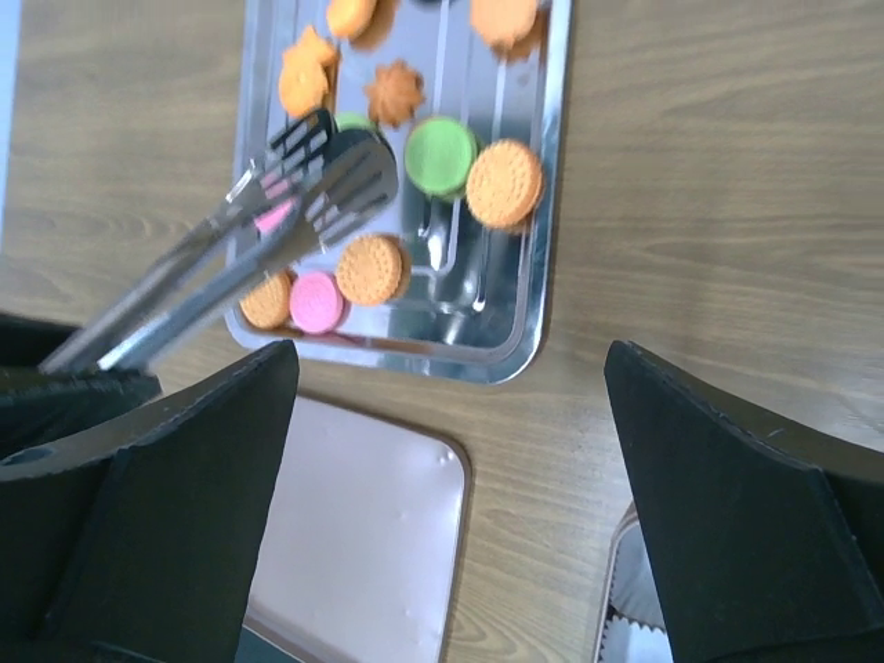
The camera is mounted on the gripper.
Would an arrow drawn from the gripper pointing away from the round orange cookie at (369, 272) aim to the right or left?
right
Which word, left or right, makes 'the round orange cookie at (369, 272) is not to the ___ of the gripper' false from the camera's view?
left
